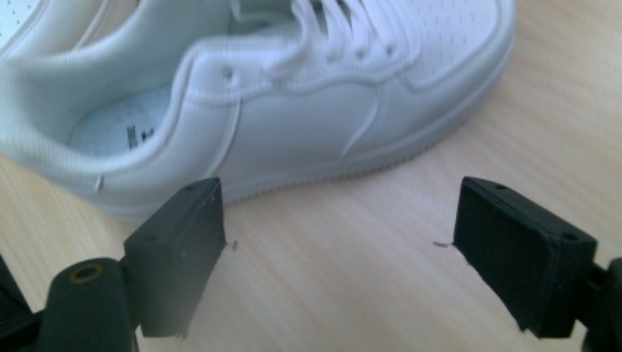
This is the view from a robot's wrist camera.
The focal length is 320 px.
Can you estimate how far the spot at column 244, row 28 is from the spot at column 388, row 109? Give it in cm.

9.5

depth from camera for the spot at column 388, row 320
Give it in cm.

18.3

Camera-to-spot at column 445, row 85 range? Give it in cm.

16.5

